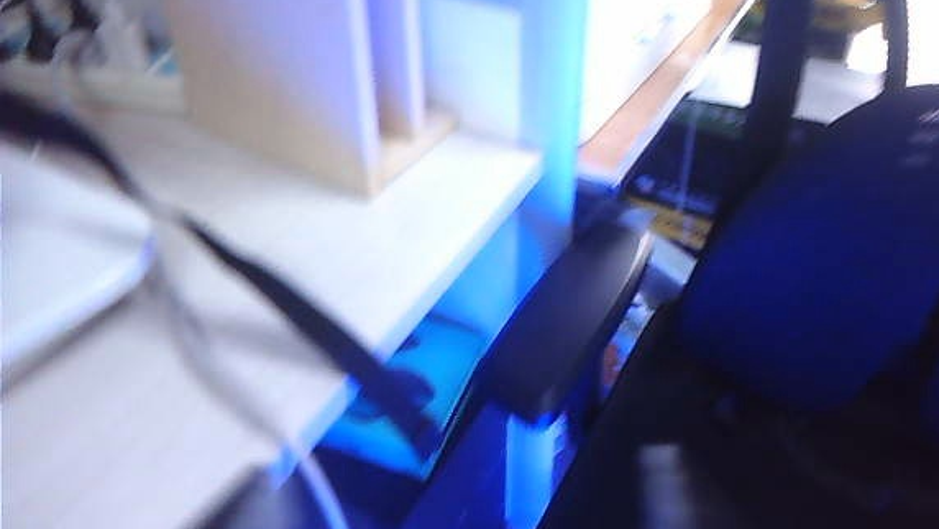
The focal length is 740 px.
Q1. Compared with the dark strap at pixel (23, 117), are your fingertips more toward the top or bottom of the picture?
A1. bottom

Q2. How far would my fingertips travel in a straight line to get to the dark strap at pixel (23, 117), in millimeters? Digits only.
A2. 433

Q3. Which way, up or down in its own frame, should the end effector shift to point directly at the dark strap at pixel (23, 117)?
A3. down

